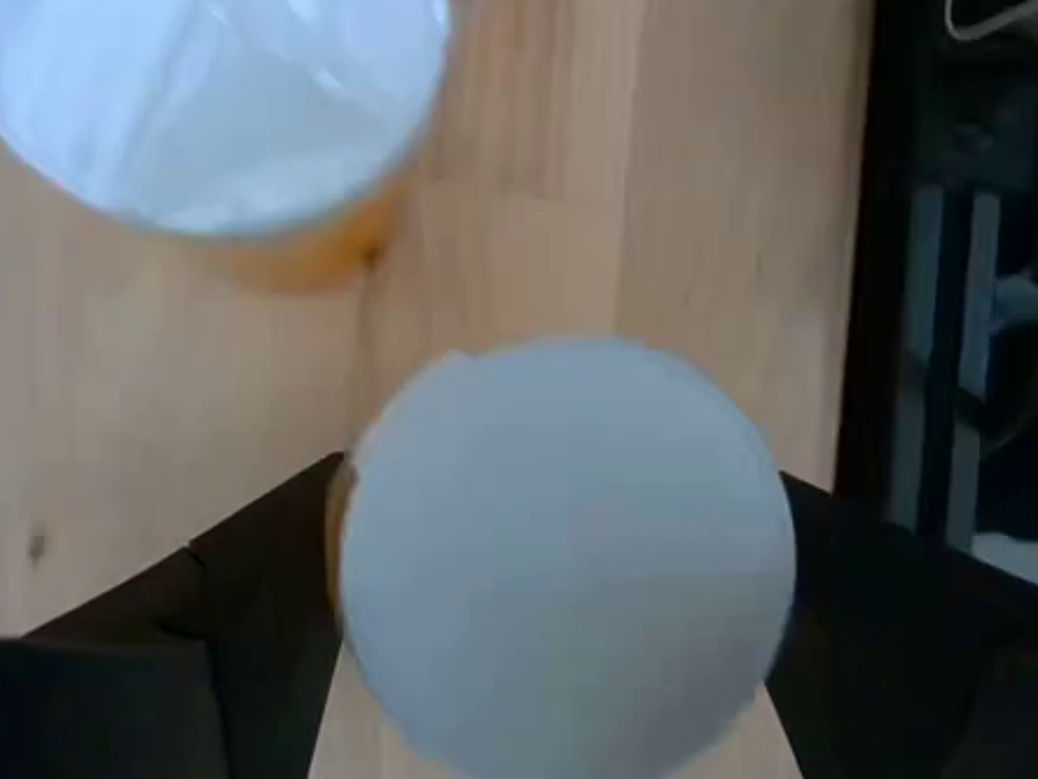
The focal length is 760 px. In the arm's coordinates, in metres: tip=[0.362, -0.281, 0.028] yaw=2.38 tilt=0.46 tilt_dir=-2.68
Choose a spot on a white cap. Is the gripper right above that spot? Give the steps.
White cap: pixel (566, 546)
Where the gripper would land: (532, 497)
Gap right in the picture ≈ -0.006 m (as if seen from straight overhead; perspective puts the point's pixel right of the landing spot)
Gap up in the picture ≈ -0.001 m
Picture right, in the arm's axes = (cos(yaw), sin(yaw)) = (cos(2.38), sin(2.38)) = (-0.724, 0.690)
Picture up, in the arm's axes = (-sin(yaw), cos(yaw)) = (-0.690, -0.724)
Move = gap right · picture right + gap up · picture up = -0.006 · (-0.724, 0.690) + (-0.001) · (-0.690, -0.724) = (0.005, -0.003) m
Target = tip + move = (0.362, -0.281) + (0.005, -0.003) = (0.367, -0.284) m
Distance to move = √(0.005² + (-0.003)²) = 0.006 m
Lined up (within 0.02 m)? 0.006 < 0.02, so yes
